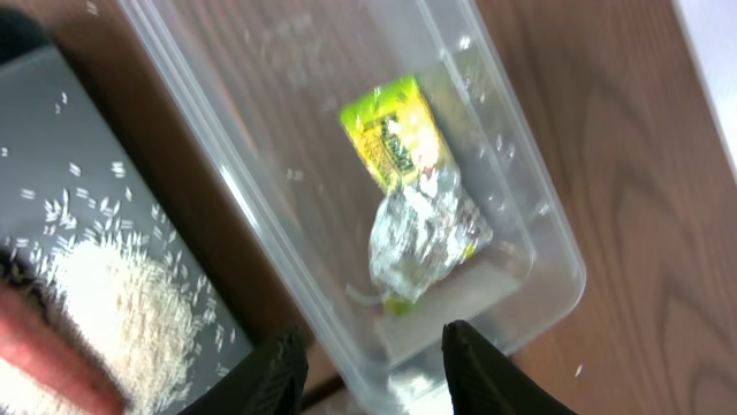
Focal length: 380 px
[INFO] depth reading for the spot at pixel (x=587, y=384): 0.324 m.
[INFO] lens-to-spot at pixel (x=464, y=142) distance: 0.278 m.
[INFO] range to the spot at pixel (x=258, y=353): 0.074 m.
